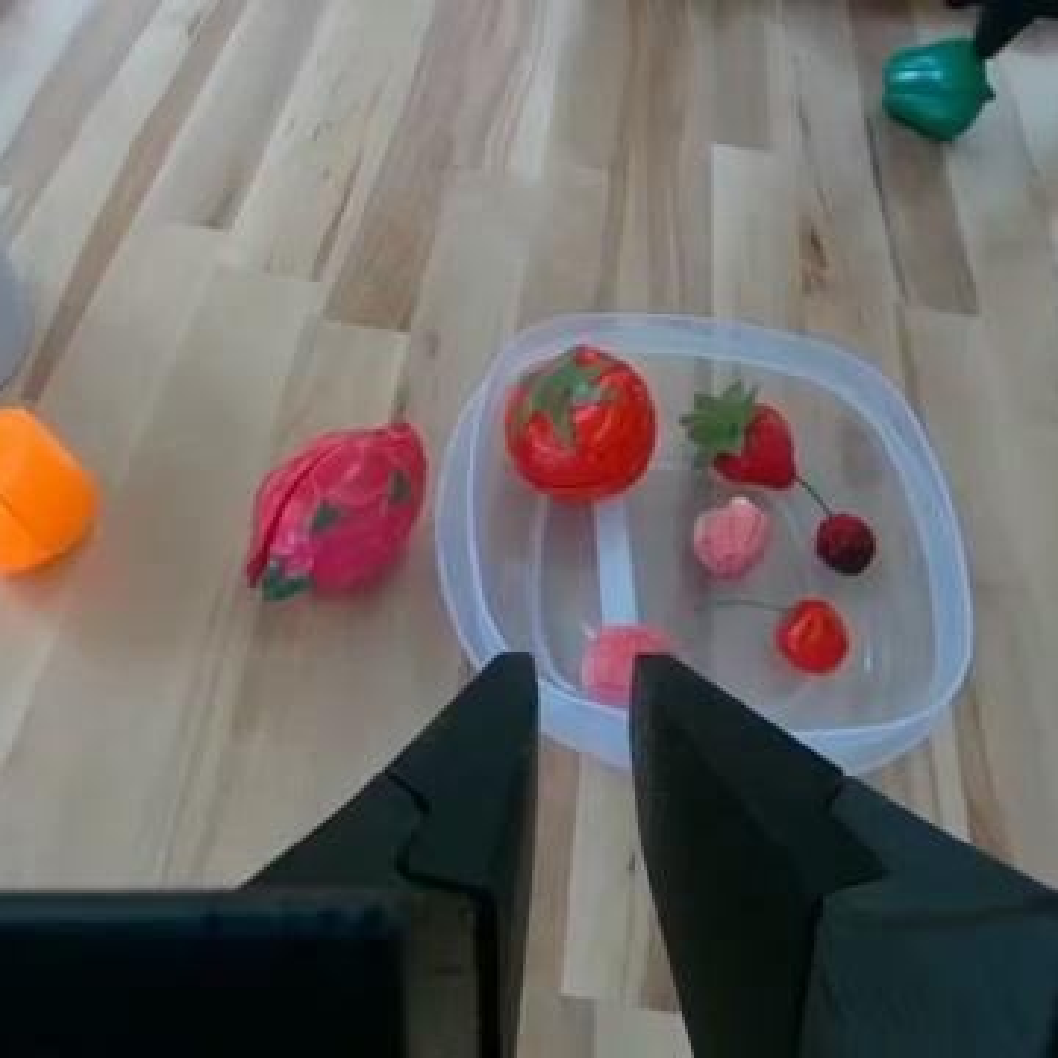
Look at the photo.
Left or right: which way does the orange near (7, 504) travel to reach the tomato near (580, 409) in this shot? right
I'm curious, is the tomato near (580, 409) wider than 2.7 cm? yes
